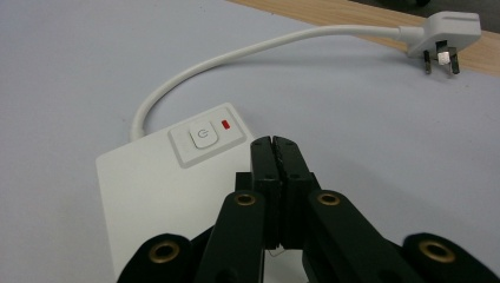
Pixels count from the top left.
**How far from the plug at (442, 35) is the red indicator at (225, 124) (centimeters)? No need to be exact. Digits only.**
16

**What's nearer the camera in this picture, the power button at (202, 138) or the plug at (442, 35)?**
power button

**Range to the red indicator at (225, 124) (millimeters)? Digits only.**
146

